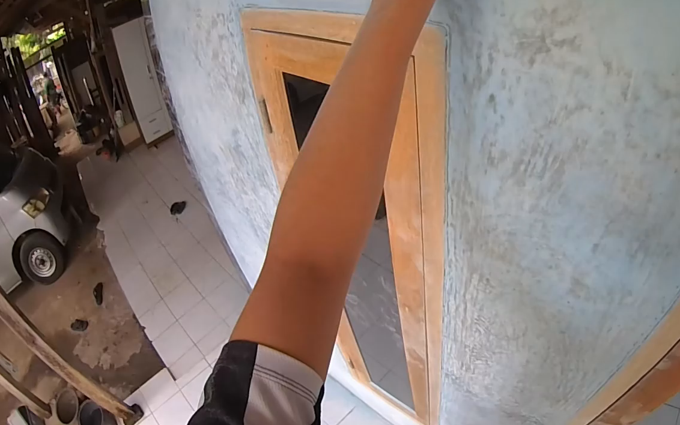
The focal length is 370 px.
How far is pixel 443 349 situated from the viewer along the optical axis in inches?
30.89

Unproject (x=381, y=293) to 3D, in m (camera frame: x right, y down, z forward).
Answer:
(0.095, 0.194, 0.872)

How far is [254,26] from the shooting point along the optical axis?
625mm

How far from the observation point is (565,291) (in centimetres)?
41.4

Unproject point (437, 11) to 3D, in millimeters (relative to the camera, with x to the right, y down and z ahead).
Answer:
(94, -210, 336)

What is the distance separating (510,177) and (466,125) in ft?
0.256

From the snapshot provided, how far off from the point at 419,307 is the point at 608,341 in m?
0.398

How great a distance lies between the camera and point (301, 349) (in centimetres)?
25.3

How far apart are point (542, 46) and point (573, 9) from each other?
4.7 cm

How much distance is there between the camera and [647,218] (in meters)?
0.272

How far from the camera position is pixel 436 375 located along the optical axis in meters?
0.918

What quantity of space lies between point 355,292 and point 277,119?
1.689 feet

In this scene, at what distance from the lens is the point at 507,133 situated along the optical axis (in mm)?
354

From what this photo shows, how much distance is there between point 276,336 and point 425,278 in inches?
17.99

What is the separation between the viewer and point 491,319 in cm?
57.4

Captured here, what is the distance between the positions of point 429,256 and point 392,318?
0.357 m

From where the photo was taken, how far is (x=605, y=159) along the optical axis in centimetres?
28.1

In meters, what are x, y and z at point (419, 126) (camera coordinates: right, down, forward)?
(0.101, -0.109, 0.454)
